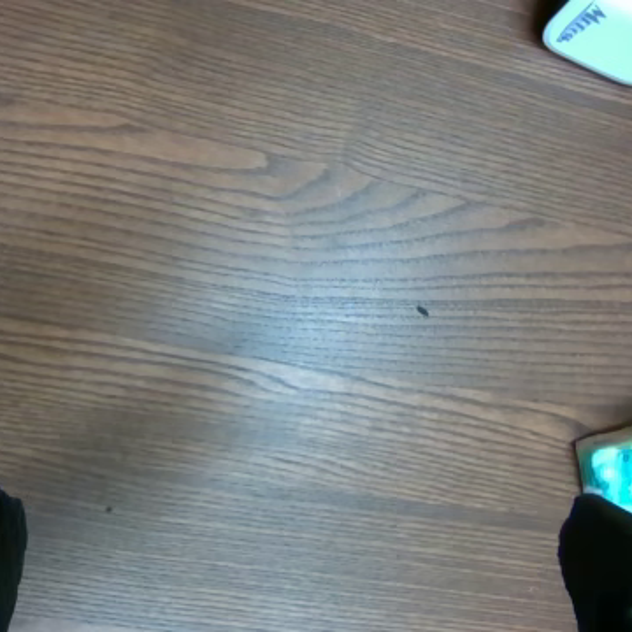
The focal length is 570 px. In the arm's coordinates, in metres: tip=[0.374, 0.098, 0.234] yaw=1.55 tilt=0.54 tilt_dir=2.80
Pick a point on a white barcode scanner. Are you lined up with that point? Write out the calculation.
White barcode scanner: at (629, 37)
Going straight down, the gripper lands at: (209, 396)
Gap right in the image ≈ 0.247 m
Gap up in the image ≈ 0.219 m
Image right, in the arm's axes = (cos(yaw), sin(yaw)) = (cos(1.55), sin(1.55)) = (0.021, 1.000)
Image up, in the arm's axes = (-sin(yaw), cos(yaw)) = (-1.000, 0.021)
Move = gap right × image right + gap up × image up = 0.247 × (0.021, 1.000) + 0.219 × (-1.000, 0.021) = (-0.214, 0.252) m
Goal = tip + move = (0.374, 0.098) + (-0.214, 0.252) = (0.160, 0.350) m
Length of the move = √((-0.214)² + 0.252²) = 0.331 m
Lined up (within 0.02 m)? 0.331 ≥ 0.02, so no
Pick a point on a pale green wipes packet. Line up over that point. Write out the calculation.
Pale green wipes packet: at (625, 457)
Going straight down, the gripper lands at: (209, 396)
Gap right in the image ≈ 0.250 m
Gap up in the image ≈ -0.036 m
Image right, in the arm's axes = (cos(yaw), sin(yaw)) = (cos(1.55), sin(1.55)) = (0.021, 1.000)
Image up, in the arm's axes = (-sin(yaw), cos(yaw)) = (-1.000, 0.021)
Move = gap right × image right + gap up × image up = 0.250 × (0.021, 1.000) + (-0.036) × (-1.000, 0.021) = (0.041, 0.249) m
Goal = tip + move = (0.374, 0.098) + (0.041, 0.249) = (0.415, 0.347) m
Length of the move = √(0.041² + 0.249²) = 0.252 m
Lined up already (within 0.02 m)? 0.252 ≥ 0.02, so no
